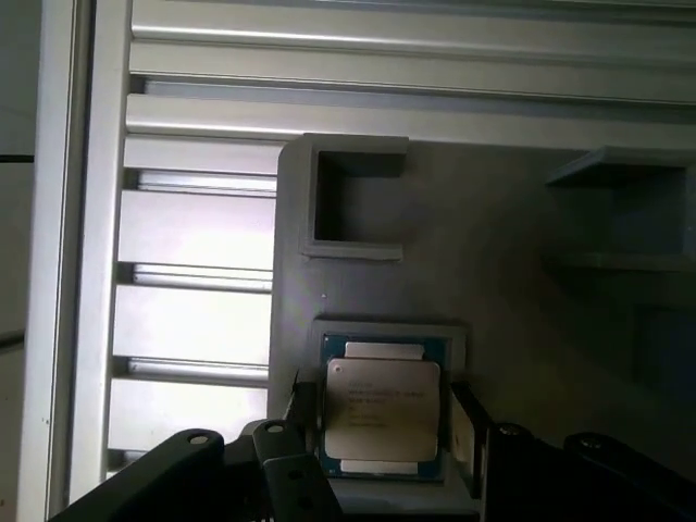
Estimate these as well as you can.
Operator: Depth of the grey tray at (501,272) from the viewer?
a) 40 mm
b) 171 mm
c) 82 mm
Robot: b) 171 mm
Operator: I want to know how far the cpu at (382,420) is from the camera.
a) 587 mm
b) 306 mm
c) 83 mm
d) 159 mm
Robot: d) 159 mm
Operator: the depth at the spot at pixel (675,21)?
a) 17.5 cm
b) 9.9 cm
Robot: a) 17.5 cm
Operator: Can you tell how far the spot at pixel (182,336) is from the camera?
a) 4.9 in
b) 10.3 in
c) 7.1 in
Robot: c) 7.1 in
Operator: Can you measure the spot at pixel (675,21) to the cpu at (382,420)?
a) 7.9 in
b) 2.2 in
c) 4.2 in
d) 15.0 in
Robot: a) 7.9 in
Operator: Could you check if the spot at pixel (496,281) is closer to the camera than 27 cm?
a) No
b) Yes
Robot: b) Yes
